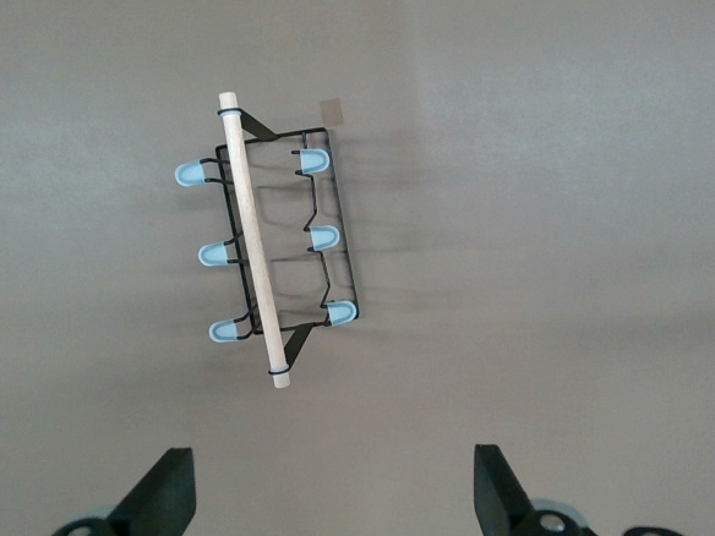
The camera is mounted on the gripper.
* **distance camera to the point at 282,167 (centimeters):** 55.7
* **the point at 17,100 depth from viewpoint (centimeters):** 55.5
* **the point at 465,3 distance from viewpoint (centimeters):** 52.6
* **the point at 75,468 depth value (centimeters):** 61.8
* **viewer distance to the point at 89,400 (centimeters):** 60.5
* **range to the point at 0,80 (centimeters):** 55.2
